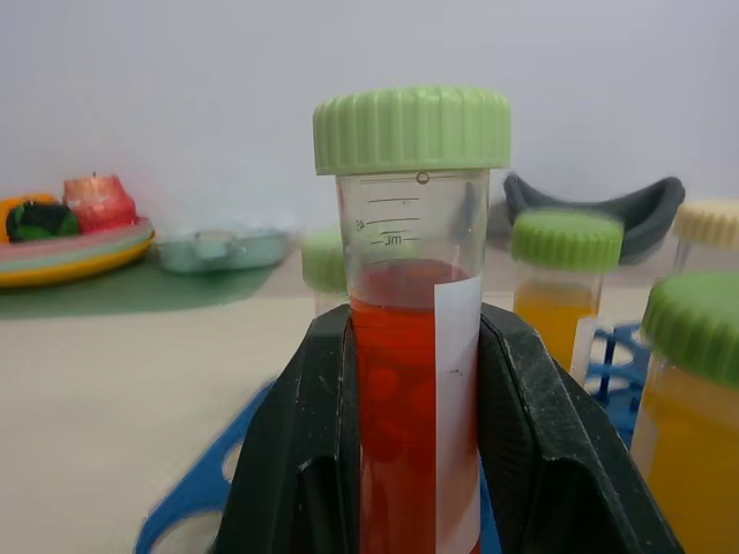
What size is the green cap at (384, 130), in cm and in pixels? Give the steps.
Actual size ≈ 3.3 cm
Edge pixels: (314, 134), (509, 124)
Size in the image = √((509 − 314)² + (134 − 124)²) = 195 px
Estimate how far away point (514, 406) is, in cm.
6.4
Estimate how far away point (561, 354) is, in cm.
16.9
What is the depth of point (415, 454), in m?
0.082
